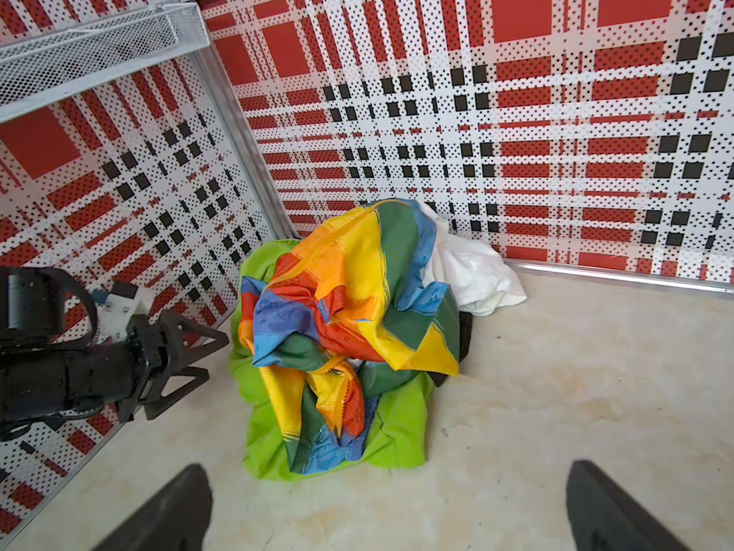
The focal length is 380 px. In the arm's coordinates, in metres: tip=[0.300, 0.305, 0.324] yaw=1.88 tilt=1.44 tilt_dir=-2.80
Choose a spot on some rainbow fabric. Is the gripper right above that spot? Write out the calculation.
Rainbow fabric: at (342, 304)
Where the gripper would land: below the image
Error right in the image ≈ -0.082 m
Error up in the image ≈ 0.257 m
Image right, in the arm's axes = (cos(yaw), sin(yaw)) = (cos(1.88), sin(1.88)) = (-0.304, 0.953)
Image up, in the arm's axes = (-sin(yaw), cos(yaw)) = (-0.953, -0.304)
Move = error right × image right + error up × image up = -0.082 × (-0.304, 0.953) + 0.257 × (-0.953, -0.304) = (-0.220, -0.156) m
Goal = tip + move = (0.300, 0.305) + (-0.220, -0.156) = (0.080, 0.149) m
Distance to move = √((-0.220)² + (-0.156)²) = 0.270 m
Lined up (within 0.02 m)? 0.270 ≥ 0.02, so no
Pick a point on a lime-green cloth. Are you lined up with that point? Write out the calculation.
Lime-green cloth: at (395, 435)
Where the gripper would land: below the image
Error right in the image ≈ -0.055 m
Error up in the image ≈ 0.195 m
Image right, in the arm's axes = (cos(yaw), sin(yaw)) = (cos(1.88), sin(1.88)) = (-0.304, 0.953)
Image up, in the arm's axes = (-sin(yaw), cos(yaw)) = (-0.953, -0.304)
Move = error right × image right + error up × image up = -0.055 × (-0.304, 0.953) + 0.195 × (-0.953, -0.304) = (-0.169, -0.112) m
Goal = tip + move = (0.300, 0.305) + (-0.169, -0.112) = (0.131, 0.193) m
Distance to move = √((-0.169)² + (-0.112)²) = 0.203 m
Lined up (within 0.02 m)? 0.203 ≥ 0.02, so no
